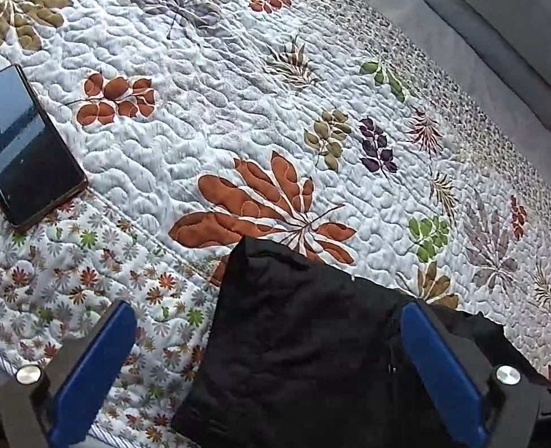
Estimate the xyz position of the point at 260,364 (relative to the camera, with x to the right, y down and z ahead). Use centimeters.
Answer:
(-1.0, 10.1, 23.7)

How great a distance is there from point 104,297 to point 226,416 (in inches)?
4.84

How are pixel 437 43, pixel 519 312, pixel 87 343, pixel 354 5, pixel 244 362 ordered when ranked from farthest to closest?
pixel 437 43 > pixel 354 5 > pixel 519 312 > pixel 244 362 > pixel 87 343

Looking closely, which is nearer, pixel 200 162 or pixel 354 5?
pixel 200 162

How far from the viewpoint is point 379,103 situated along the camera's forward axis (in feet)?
1.574

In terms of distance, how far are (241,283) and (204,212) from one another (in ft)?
0.232

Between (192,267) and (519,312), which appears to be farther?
(519,312)

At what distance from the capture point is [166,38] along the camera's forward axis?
337 millimetres

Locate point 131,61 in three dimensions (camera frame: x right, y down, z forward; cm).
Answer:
(-14.4, -16.2, 30.0)

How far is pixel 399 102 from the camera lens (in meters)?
0.501

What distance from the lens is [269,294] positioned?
25.1 centimetres

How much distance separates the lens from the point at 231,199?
0.304 meters

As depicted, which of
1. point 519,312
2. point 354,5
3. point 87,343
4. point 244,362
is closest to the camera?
point 87,343

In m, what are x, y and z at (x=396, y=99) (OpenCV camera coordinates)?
(0.191, -0.194, 0.500)

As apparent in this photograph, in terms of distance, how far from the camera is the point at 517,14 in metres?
0.610

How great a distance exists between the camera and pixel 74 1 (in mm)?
289

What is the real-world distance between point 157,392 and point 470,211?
51.2 centimetres

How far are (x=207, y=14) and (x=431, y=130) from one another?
39.3cm

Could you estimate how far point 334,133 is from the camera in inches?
15.90

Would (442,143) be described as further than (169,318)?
Yes

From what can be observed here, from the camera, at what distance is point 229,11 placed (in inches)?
15.75

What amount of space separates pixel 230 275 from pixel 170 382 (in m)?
0.096

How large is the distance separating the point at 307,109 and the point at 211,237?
205 millimetres
